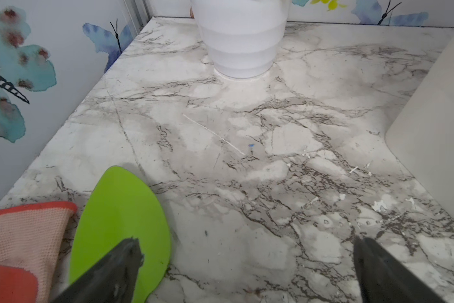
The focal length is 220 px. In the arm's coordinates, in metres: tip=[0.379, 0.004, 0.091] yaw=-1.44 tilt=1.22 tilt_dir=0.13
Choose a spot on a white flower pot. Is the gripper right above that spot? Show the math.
White flower pot: at (241, 16)
Spot straight below the gripper: (243, 284)
Offset right in the image: about 0.002 m
Offset up in the image: about 0.194 m
Image right, in the arm's axes = (cos(yaw), sin(yaw)) = (cos(-1.44), sin(-1.44)) = (0.130, -0.991)
Image up, in the arm's axes = (-sin(yaw), cos(yaw)) = (0.991, 0.130)
Move = offset right * image right + offset up * image up = 0.002 * (0.130, -0.991) + 0.194 * (0.991, 0.130) = (0.193, 0.023) m
New position = tip + move = (0.379, 0.004) + (0.193, 0.023) = (0.572, 0.027) m
Distance to move = sqrt(0.193^2 + 0.023^2) = 0.194 m
Lined up (within 0.02 m)? 0.194 >= 0.02, so no
